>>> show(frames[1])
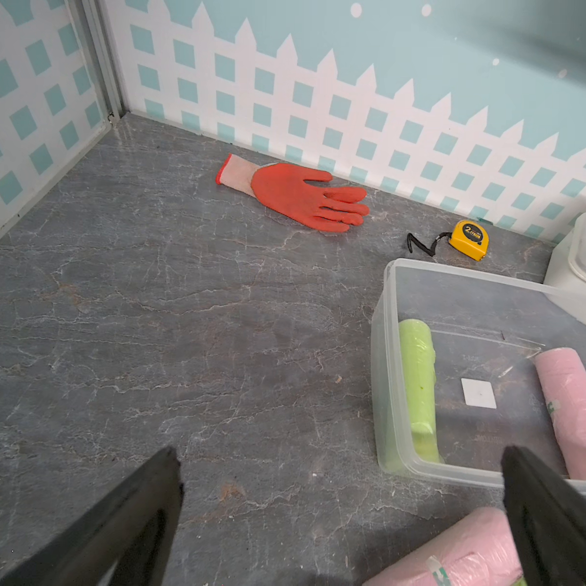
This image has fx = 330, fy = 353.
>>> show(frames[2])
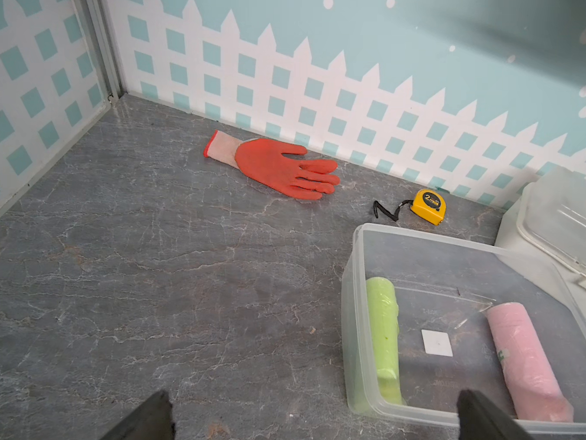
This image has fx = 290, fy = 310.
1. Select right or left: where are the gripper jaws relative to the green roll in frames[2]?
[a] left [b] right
a
